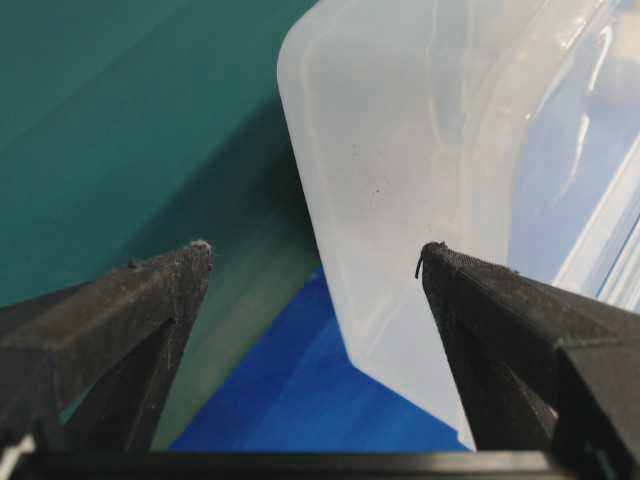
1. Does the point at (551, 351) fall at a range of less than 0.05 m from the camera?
no
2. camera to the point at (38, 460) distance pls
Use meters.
0.085 m
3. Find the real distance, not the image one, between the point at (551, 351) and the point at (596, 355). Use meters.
0.006 m
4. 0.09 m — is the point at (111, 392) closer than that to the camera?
no
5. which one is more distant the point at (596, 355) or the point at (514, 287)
the point at (514, 287)
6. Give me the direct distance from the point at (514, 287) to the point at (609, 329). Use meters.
0.026 m
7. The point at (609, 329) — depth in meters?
0.098 m
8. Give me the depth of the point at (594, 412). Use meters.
0.086 m
